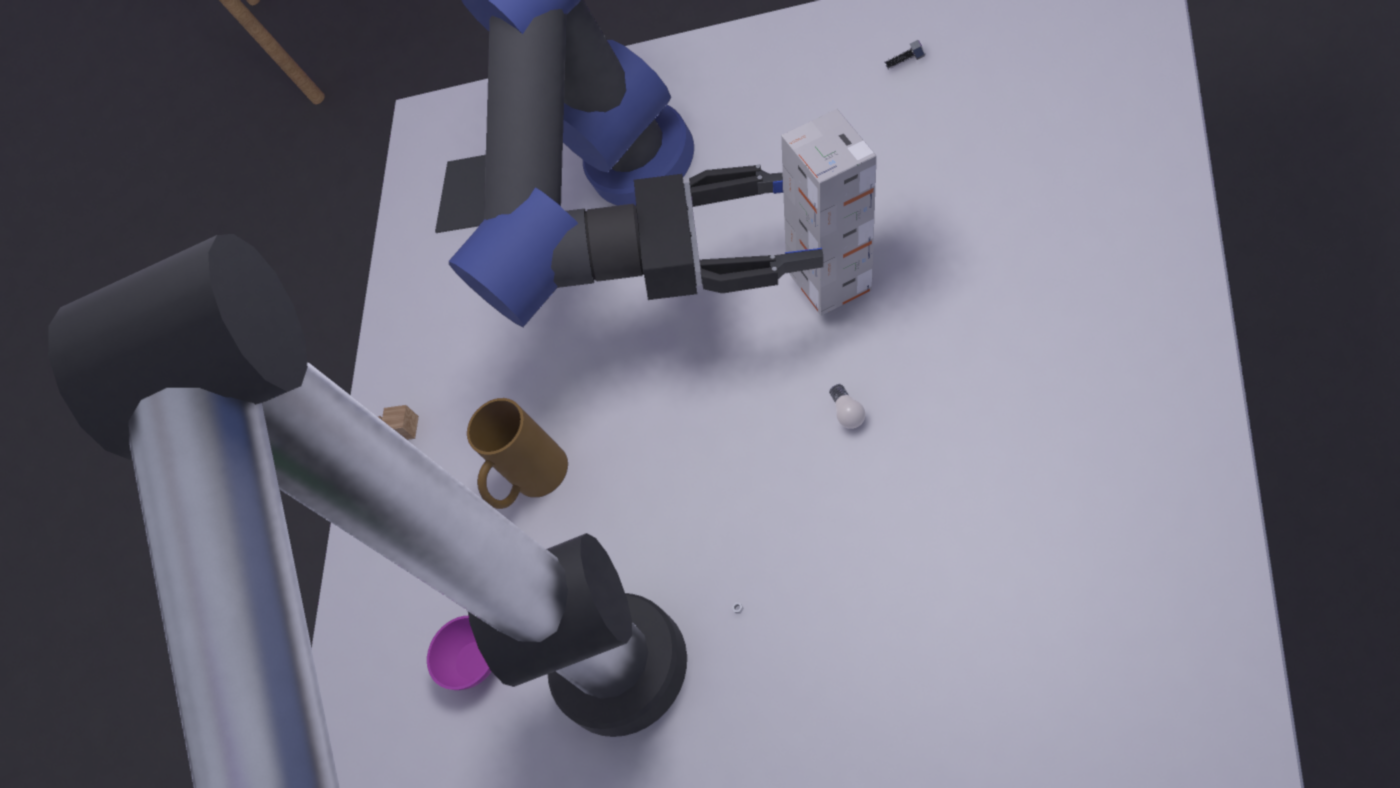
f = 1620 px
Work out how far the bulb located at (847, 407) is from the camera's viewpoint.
roughly 5.4 ft
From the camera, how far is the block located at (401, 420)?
roughly 6.0 ft
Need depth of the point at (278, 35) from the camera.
roughly 10.9 ft
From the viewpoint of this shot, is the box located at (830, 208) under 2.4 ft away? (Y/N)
N
